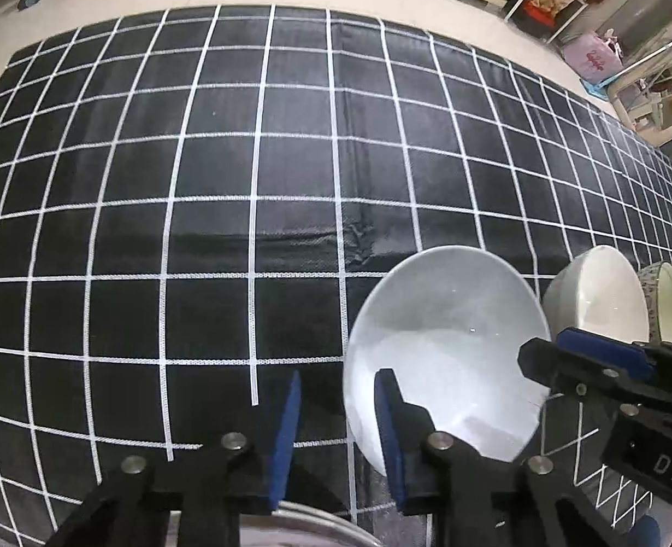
Taking the surface at (399, 426) as the closer one, how much farther is the surface at (171, 94) in inches?
=> Approximately 4.5 inches.
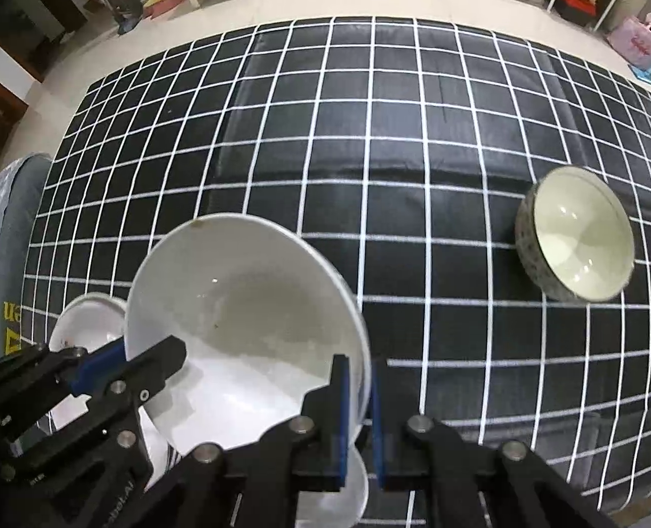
Taking the surface at (503, 355) as the closer one, how much farther is the surface at (482, 62) in inches?
=> Approximately 2.9 inches.
